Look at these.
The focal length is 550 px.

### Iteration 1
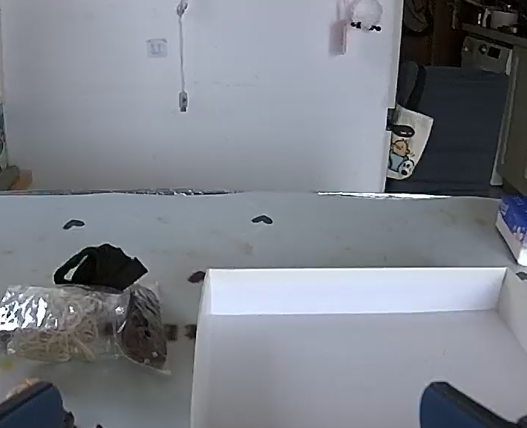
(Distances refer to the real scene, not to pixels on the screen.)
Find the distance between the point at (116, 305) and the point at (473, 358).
332 millimetres or so.

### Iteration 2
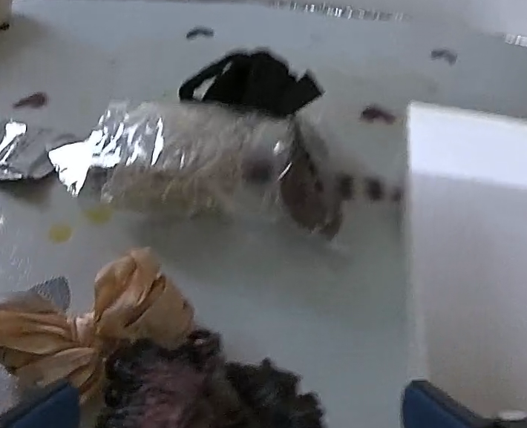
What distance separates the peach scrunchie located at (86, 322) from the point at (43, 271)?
Best guess: 78 millimetres.
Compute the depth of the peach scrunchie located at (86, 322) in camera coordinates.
Roughly 233 millimetres from the viewpoint.

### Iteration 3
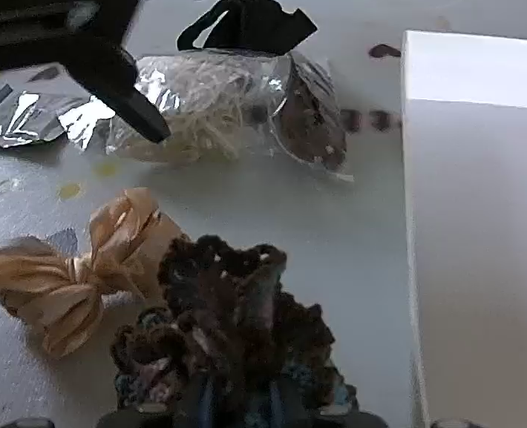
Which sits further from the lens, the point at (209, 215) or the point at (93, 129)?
The point at (93, 129), I'd say.
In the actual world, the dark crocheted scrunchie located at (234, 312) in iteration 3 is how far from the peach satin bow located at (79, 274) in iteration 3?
The distance is about 127 millimetres.
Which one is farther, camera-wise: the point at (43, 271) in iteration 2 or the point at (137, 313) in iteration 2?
The point at (43, 271) in iteration 2 is more distant.

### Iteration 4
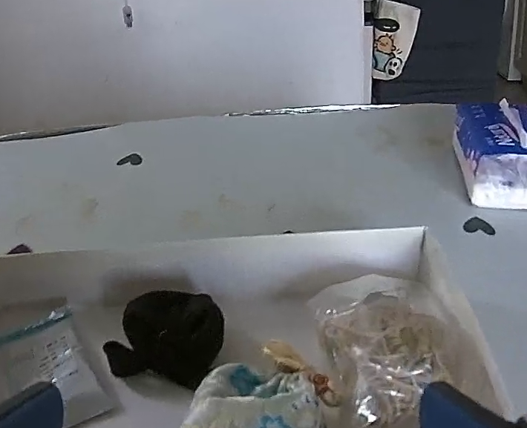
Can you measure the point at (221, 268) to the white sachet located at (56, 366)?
Roughly 127 millimetres in a straight line.
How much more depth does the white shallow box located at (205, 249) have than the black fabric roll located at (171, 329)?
The white shallow box located at (205, 249) is farther by 49 millimetres.
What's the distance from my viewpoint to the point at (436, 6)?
Maybe 1375 millimetres.
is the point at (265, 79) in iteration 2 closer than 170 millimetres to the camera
nope
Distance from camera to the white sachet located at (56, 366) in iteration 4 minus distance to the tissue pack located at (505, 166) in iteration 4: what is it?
Just about -114 millimetres.

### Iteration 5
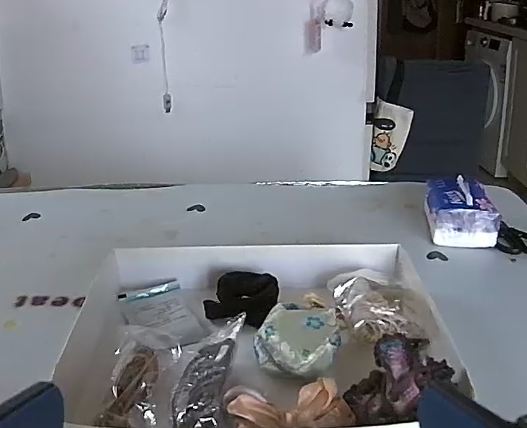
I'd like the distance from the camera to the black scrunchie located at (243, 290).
Roughly 543 millimetres.
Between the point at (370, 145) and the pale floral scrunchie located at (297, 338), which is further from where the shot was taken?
The point at (370, 145) lies farther out.
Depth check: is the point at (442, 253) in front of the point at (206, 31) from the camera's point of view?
yep
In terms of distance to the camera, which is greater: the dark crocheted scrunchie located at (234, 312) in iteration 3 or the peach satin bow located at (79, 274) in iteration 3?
The peach satin bow sits farther back.
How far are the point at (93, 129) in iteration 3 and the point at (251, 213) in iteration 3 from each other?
Around 140 millimetres, point to point.
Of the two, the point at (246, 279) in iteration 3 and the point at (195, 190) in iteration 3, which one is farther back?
It's the point at (195, 190) in iteration 3.
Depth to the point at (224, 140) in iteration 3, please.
The camera is 306 millimetres from the point at (224, 140) in iteration 3.
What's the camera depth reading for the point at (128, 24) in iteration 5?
Looks like 1542 millimetres.
